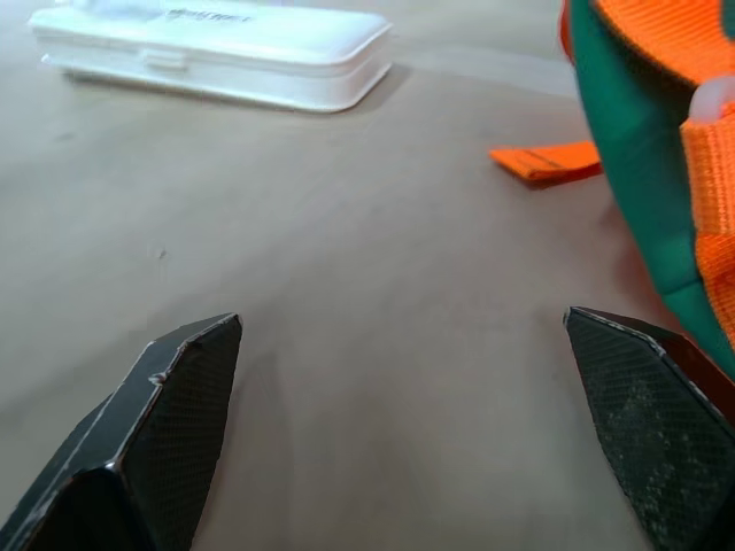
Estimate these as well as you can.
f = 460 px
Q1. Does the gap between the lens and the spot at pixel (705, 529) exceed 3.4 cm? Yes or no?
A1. Yes

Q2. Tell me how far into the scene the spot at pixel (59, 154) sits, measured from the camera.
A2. I'd say 19.3 cm.

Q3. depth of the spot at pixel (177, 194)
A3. 15.5 cm from the camera.

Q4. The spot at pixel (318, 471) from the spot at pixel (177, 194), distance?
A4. Close to 10.7 cm.

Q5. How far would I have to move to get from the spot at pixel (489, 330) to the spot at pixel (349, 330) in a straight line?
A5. That's roughly 3.6 cm.

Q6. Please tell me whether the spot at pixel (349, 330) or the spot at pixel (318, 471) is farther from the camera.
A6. The spot at pixel (349, 330) is the more distant one.

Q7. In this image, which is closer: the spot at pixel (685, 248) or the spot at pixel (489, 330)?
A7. The spot at pixel (685, 248) is closer.

